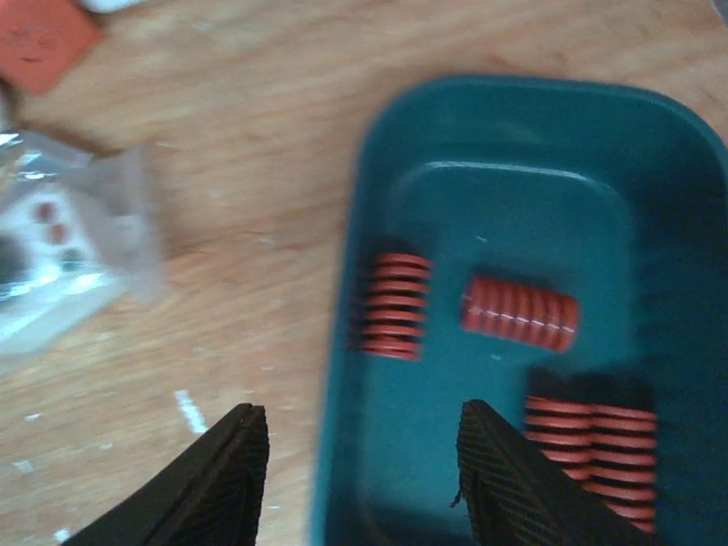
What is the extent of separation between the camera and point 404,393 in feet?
0.77

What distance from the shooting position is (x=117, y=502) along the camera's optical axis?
0.23 meters

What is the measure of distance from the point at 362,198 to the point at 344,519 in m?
0.15

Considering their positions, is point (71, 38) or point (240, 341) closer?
point (240, 341)

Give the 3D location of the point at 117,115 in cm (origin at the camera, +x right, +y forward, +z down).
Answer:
(-15.5, 28.0, -9.9)

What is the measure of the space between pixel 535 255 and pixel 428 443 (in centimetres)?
11.8

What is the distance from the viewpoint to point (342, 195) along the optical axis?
0.860 ft

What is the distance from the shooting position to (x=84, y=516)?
23.3 centimetres

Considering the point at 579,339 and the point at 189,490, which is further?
the point at 579,339

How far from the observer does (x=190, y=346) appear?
0.25 m

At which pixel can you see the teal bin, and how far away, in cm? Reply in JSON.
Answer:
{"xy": [535, 102], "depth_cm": 20.7}

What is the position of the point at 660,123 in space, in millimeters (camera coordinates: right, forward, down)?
(137, 199, -67)

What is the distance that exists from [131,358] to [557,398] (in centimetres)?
23.5

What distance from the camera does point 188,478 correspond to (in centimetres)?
6.2

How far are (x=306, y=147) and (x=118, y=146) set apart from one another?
0.391 ft

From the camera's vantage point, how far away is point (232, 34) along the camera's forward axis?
0.942ft

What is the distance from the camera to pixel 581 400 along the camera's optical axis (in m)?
0.23

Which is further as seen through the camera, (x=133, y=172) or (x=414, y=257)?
(x=133, y=172)
